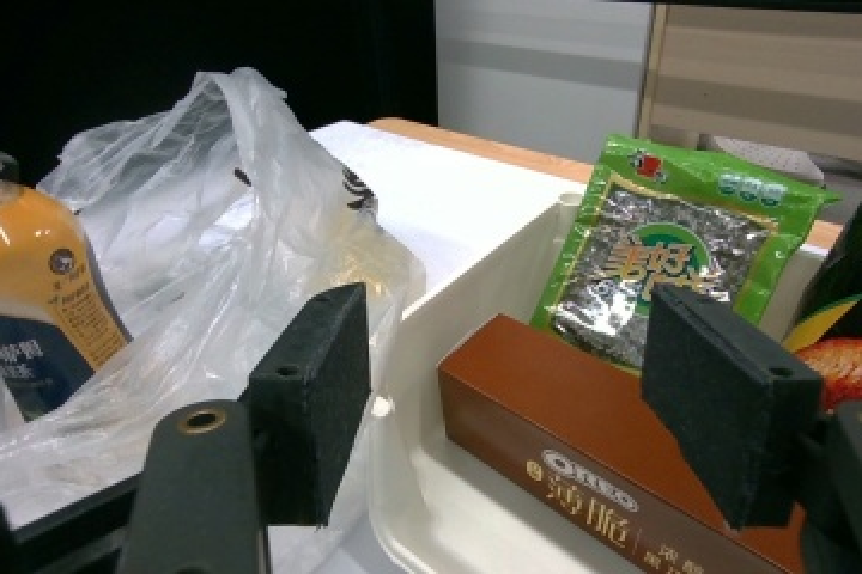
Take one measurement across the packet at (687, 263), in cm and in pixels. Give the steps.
Real span ~ 10.0 cm
Edges: (576, 217), (768, 297)
Apparent span = sqrt((768 - 576)**2 + (297 - 217)**2) = 208 px
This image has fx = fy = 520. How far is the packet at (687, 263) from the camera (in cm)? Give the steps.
Distance from the camera = focal length * real span / apparent span = 520 * 10.0 / 208 = 25.0 cm
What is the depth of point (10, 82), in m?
1.025
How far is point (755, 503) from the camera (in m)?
0.073
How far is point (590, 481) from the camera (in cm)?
19.9
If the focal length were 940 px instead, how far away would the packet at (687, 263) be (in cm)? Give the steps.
Distance from the camera = focal length * real span / apparent span = 940 * 10.0 / 208 = 45.2 cm
